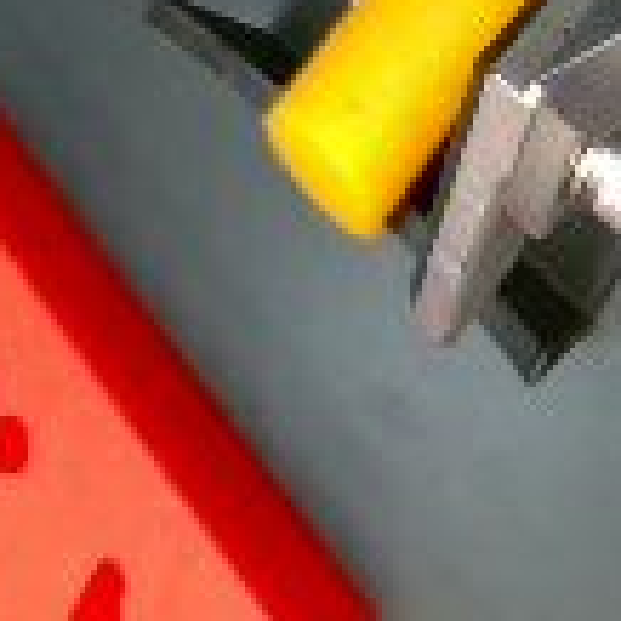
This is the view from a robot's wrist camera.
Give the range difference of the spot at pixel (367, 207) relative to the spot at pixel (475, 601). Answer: About -7.5 cm.
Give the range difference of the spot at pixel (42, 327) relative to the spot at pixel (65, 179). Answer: About -5.5 cm.
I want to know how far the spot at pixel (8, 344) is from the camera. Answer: About 28.8 cm.
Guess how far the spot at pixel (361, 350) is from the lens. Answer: About 29.3 cm.
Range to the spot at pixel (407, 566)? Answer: About 29.1 cm.
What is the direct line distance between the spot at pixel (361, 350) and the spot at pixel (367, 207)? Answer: About 8.9 cm.
